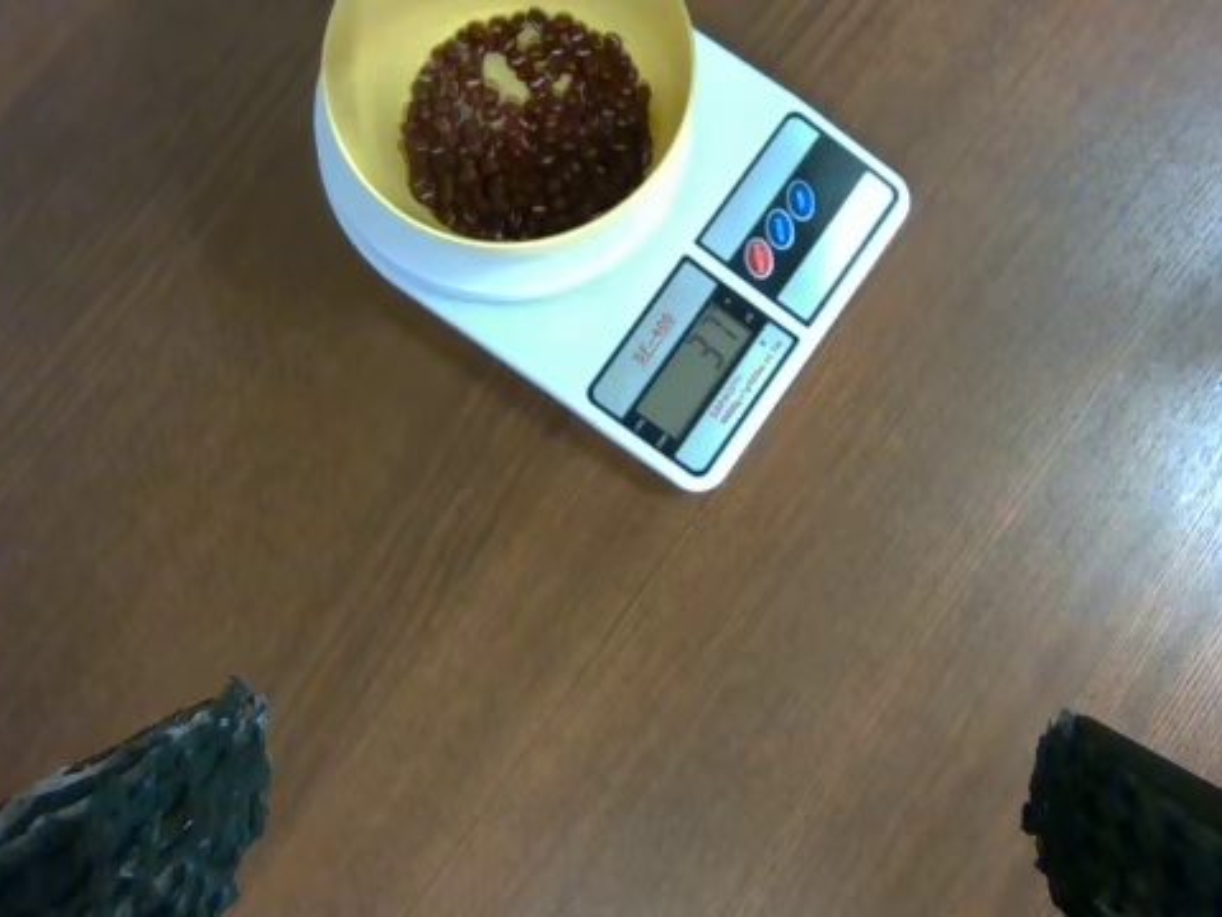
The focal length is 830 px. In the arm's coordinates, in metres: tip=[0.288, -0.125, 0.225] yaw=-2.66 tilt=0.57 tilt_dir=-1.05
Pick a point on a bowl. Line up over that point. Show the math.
Bowl: at (563, 258)
Going straight down, the gripper lands at: (672, 613)
Gap right in the picture: about -0.037 m
Gap up in the picture: about 0.122 m
Picture right, in the arm's axes = (cos(yaw), sin(yaw)) = (cos(-2.66), sin(-2.66)) = (-0.886, -0.463)
Picture up, in the arm's axes = (-sin(yaw), cos(yaw)) = (0.463, -0.886)
Move = gap right * picture right + gap up * picture up = -0.037 * (-0.886, -0.463) + 0.122 * (0.463, -0.886) = (0.089, -0.091) m
Goal = tip + move = (0.288, -0.125) + (0.089, -0.091) = (0.377, -0.216) m
Length of the move = sqrt(0.089^2 + (-0.091)^2) = 0.127 m
Lined up to begin with (within 0.02 m)? 0.127 >= 0.02, so no
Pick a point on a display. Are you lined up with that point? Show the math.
Display: at (716, 342)
Going straight down, the gripper lands at: (672, 613)
Gap right in the picture: about 0.017 m
Gap up in the picture: about 0.105 m
Picture right, in the arm's axes = (cos(yaw), sin(yaw)) = (cos(-2.66), sin(-2.66)) = (-0.886, -0.463)
Picture up, in the arm's axes = (-sin(yaw), cos(yaw)) = (0.463, -0.886)
Move = gap right * picture right + gap up * picture up = 0.017 * (-0.886, -0.463) + 0.105 * (0.463, -0.886) = (0.034, -0.101) m
Goal = tip + move = (0.288, -0.125) + (0.034, -0.101) = (0.322, -0.226) m
Length of the move = sqrt(0.034^2 + (-0.101)^2) = 0.107 m
Lined up (within 0.02 m)? 0.107 >= 0.02, so no
